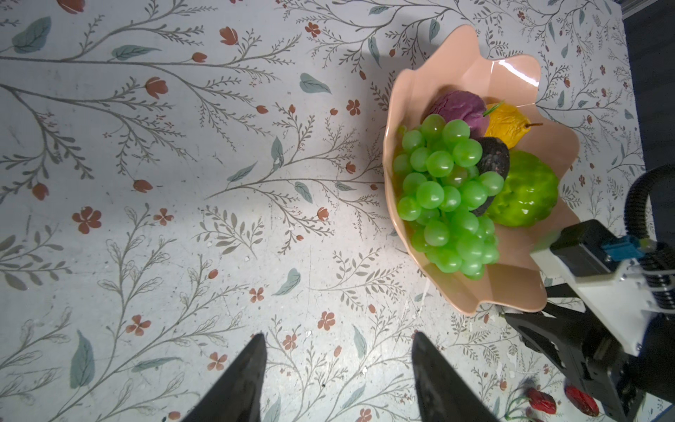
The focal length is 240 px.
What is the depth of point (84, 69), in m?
0.173
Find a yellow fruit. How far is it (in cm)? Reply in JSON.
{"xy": [509, 123], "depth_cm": 23.3}
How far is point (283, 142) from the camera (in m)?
0.220
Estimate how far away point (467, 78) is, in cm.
25.3
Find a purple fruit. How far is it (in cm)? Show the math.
Position in the image: (458, 104)
Endpoints: (439, 97), (488, 124)
Span in the image = sqrt((488 - 439)^2 + (124 - 97)^2) = 56 px
True span: about 5.1 cm
Distance = focal length * true span / span in the image = 240 * 5.1 / 56 = 21.9 cm
